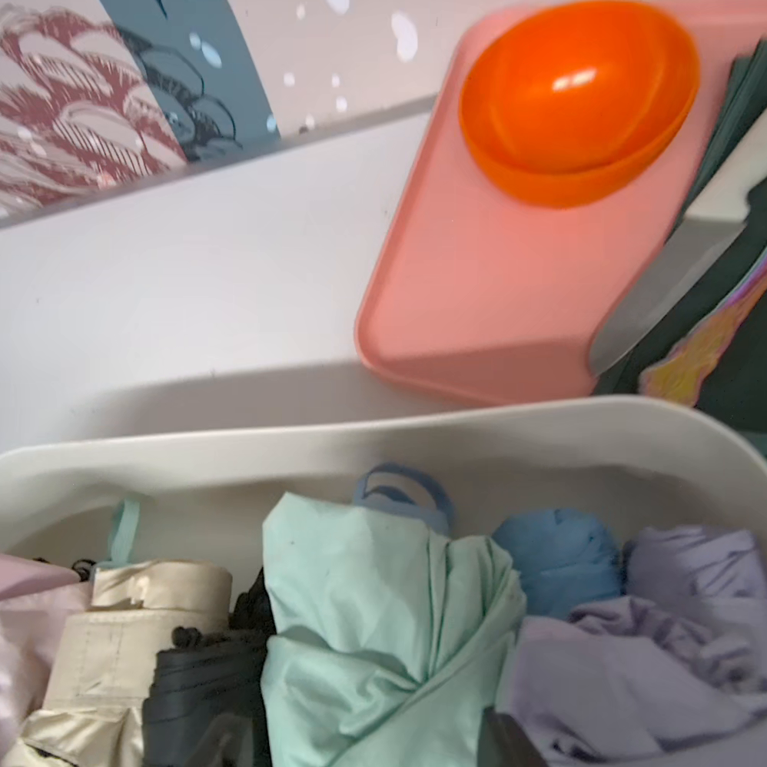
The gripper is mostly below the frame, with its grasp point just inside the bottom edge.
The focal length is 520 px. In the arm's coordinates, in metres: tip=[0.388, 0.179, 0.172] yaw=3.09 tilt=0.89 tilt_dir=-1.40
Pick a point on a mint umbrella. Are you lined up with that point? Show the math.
Mint umbrella: pixel (377, 628)
Where the gripper would land if lowered straight down: (412, 721)
Offset right in the image ≈ -0.009 m
Offset up in the image ≈ 0.023 m
Image right, in the arm's axes = (cos(yaw), sin(yaw)) = (cos(3.09), sin(3.09)) = (-0.999, 0.052)
Image up, in the arm's axes = (-sin(yaw), cos(yaw)) = (-0.052, -0.999)
Move = offset right × image right + offset up × image up = -0.009 × (-0.999, 0.052) + 0.023 × (-0.052, -0.999) = (0.008, -0.023) m
New position = tip + move = (0.388, 0.179) + (0.008, -0.023) = (0.396, 0.156) m
Distance to move = √(0.008² + (-0.023)²) = 0.024 m
Lined up (within 0.02 m)? 0.024 ≥ 0.02, so no
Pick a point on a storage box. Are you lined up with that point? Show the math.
Storage box: pixel (337, 445)
Where the gripper would land if lowered straight down: (412, 721)
Offset right in the image ≈ -0.035 m
Offset up in the image ≈ 0.095 m
Image right, in the arm's axes = (cos(yaw), sin(yaw)) = (cos(3.09), sin(3.09)) = (-0.999, 0.052)
Image up, in the arm's axes = (-sin(yaw), cos(yaw)) = (-0.052, -0.999)
Move = offset right × image right + offset up × image up = -0.035 × (-0.999, 0.052) + 0.095 × (-0.052, -0.999) = (0.030, -0.097) m
New position = tip + move = (0.388, 0.179) + (0.030, -0.097) = (0.418, 0.082) m
Distance to move = √(0.030² + (-0.097)²) = 0.102 m
Lined up (within 0.02 m)? 0.102 ≥ 0.02, so no
